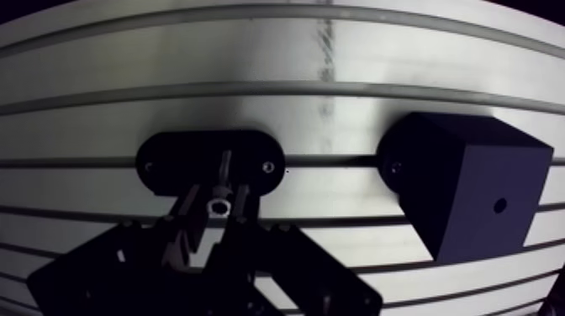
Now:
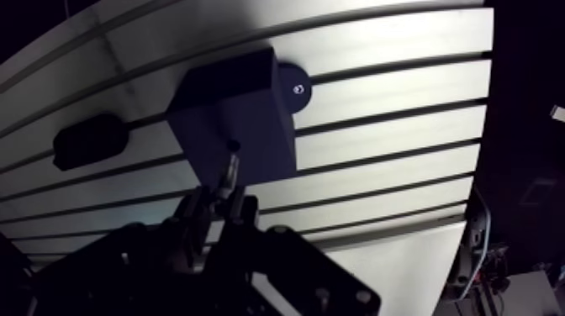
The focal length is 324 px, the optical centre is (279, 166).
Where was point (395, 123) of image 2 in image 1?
[536, 217]
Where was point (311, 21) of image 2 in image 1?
[520, 103]
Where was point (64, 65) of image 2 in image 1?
[235, 34]
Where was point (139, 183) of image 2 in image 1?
hidden
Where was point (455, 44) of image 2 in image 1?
out of view
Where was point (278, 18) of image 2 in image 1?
[507, 91]
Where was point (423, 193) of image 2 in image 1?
[521, 291]
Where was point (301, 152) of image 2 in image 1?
hidden
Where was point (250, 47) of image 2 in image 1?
[477, 110]
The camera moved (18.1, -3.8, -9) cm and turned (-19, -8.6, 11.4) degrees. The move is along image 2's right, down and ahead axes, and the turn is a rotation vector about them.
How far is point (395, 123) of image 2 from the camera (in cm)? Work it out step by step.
Match in image 1: (536, 217)
Lens distortion: too large to triangulate
Estimated depth: about 28.9 cm
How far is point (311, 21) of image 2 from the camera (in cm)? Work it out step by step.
Match in image 1: (520, 103)
Lens distortion: too large to triangulate
Estimated depth: about 23.3 cm
